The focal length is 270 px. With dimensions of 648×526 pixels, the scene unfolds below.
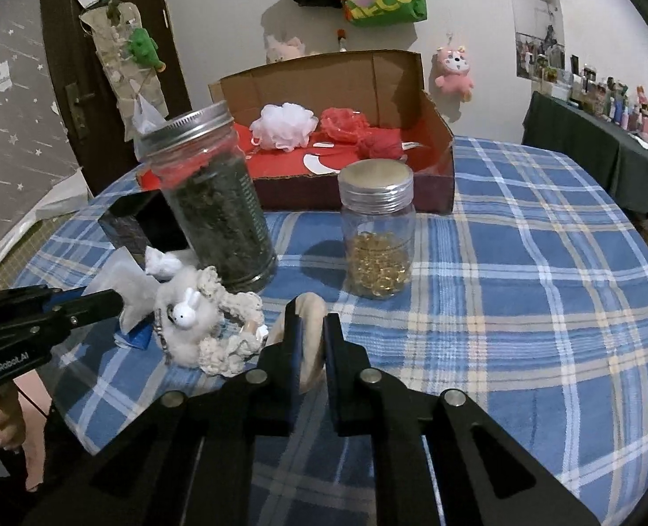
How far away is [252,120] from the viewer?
1.472ft

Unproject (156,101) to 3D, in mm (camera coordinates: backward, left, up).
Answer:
(-1000, 837, 812)

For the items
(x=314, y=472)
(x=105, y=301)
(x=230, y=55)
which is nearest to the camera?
(x=314, y=472)

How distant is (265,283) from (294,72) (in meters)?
0.380

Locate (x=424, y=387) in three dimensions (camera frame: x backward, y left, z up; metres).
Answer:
(-0.124, -0.053, -0.065)

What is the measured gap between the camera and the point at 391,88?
0.362m

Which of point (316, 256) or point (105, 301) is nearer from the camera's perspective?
point (105, 301)

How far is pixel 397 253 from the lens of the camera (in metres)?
0.152

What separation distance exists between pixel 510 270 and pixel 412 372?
0.367ft

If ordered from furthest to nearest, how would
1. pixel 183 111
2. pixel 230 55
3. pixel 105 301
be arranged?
pixel 183 111
pixel 230 55
pixel 105 301

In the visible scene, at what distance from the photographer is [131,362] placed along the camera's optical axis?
0.152 metres

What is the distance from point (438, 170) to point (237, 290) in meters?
0.179

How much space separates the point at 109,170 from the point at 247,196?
119.8 cm

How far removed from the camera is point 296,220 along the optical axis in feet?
0.804

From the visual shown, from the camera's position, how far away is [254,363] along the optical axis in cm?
14.7

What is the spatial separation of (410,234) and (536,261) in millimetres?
123

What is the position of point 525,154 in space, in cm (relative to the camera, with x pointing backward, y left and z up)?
(-31.2, -31.6, 16.3)

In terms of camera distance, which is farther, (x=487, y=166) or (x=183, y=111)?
(x=183, y=111)

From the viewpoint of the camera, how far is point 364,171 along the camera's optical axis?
5.42 inches

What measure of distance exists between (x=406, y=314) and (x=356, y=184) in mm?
84

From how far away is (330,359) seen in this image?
3.60 inches

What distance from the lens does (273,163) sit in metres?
0.353
